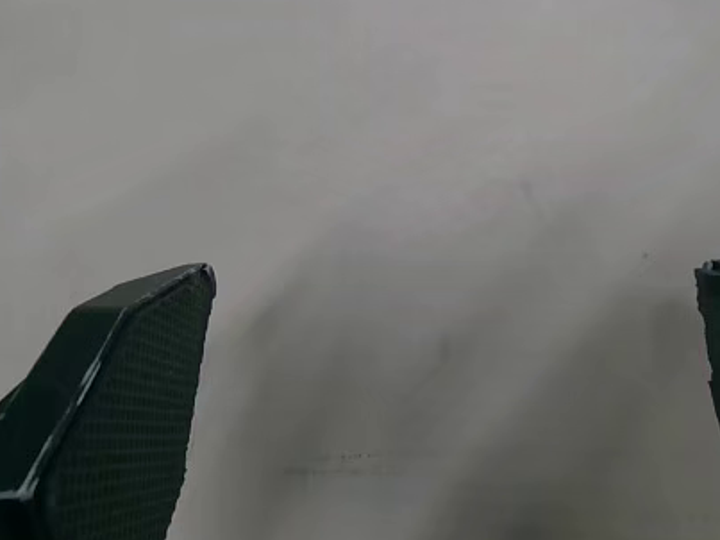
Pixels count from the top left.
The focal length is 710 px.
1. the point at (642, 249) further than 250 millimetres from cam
No.
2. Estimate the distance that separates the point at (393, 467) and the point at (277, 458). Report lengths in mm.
19 millimetres.
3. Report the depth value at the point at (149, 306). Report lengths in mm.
81 millimetres.
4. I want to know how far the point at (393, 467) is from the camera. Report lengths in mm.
117 millimetres.
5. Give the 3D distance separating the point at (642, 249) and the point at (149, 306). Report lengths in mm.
91 millimetres.
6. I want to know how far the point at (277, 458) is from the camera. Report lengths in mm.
120 millimetres.
